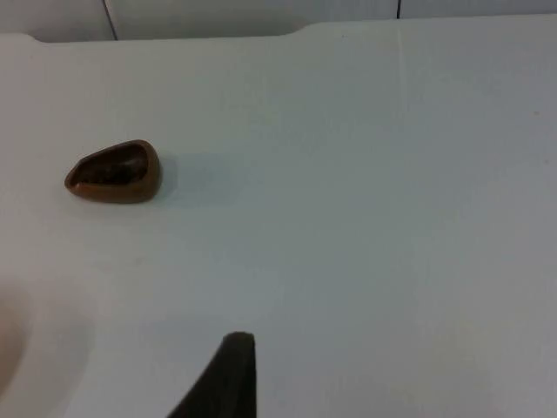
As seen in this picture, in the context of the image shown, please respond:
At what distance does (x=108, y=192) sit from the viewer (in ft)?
1.717

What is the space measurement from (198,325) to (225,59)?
392mm

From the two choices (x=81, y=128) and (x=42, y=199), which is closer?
(x=42, y=199)

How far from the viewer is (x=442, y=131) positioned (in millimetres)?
573

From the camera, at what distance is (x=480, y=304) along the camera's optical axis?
43.5 centimetres

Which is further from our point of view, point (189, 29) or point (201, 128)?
point (189, 29)

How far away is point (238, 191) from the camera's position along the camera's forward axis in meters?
0.540

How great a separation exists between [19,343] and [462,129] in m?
0.477

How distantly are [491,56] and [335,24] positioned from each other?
0.208 m

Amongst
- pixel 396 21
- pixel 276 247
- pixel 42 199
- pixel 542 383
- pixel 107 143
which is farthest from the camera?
pixel 396 21

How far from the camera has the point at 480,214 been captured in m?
0.495

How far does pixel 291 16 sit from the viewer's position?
736 mm

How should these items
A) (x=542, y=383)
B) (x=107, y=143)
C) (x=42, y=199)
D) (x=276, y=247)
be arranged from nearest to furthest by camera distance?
(x=542, y=383) → (x=276, y=247) → (x=42, y=199) → (x=107, y=143)

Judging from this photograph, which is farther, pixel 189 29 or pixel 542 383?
pixel 189 29

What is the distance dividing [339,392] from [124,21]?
60.6 centimetres

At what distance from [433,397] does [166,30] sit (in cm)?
61.3

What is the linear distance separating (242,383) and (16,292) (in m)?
0.453

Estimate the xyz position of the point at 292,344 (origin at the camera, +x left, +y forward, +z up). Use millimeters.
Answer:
(-12, 425, -96)

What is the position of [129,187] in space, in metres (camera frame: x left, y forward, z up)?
(0.145, 0.521, 0.036)

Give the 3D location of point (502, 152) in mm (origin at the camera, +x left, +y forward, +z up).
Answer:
(-229, 545, 73)

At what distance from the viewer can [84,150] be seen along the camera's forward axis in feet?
1.970

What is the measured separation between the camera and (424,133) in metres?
0.573

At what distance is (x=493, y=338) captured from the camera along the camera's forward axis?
415 millimetres
